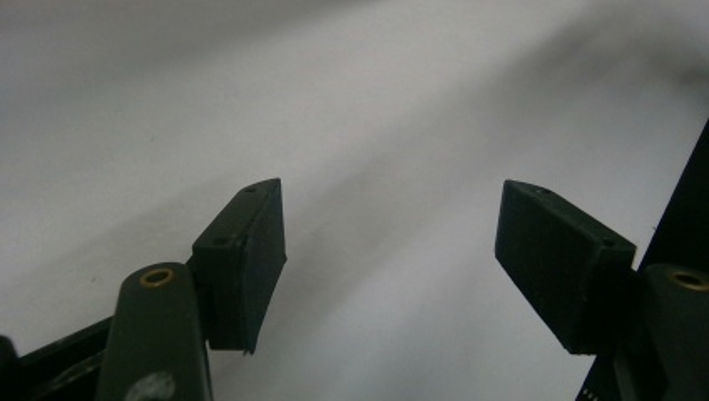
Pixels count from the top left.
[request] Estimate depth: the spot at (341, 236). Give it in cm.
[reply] 14 centimeters.
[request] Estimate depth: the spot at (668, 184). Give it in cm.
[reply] 22 centimeters.
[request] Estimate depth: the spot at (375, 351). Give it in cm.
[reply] 13 centimeters.
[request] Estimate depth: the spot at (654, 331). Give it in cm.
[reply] 6 centimeters.
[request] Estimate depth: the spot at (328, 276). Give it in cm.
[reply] 14 centimeters.
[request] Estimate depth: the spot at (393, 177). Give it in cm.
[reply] 16 centimeters.
